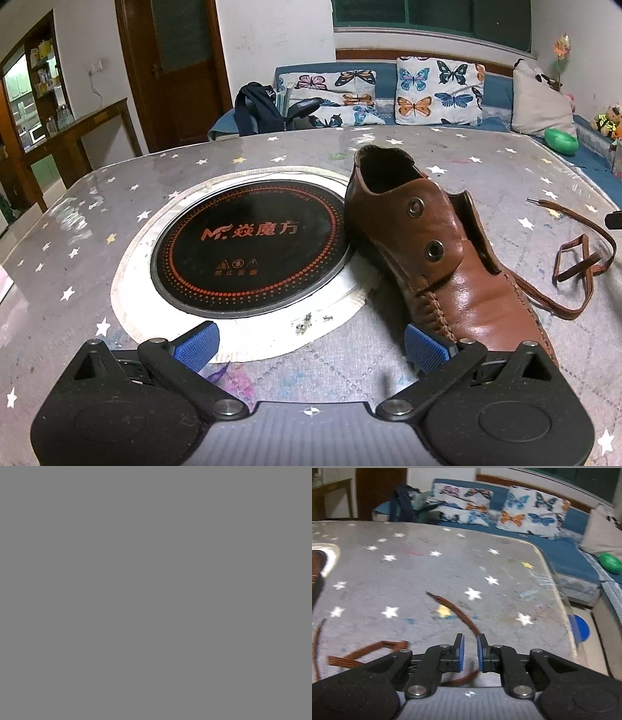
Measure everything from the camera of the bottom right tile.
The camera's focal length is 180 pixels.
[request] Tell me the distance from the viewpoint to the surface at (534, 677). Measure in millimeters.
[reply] Around 71 millimeters
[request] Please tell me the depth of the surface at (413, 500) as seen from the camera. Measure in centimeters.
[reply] Around 116.6 centimeters
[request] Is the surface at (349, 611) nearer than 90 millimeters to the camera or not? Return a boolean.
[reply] False
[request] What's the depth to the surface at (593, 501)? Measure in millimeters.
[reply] Around 1841 millimeters
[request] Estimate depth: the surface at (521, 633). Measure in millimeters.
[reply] Around 239 millimeters
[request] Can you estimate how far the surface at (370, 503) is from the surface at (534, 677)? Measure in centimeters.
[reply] Around 293.6 centimeters
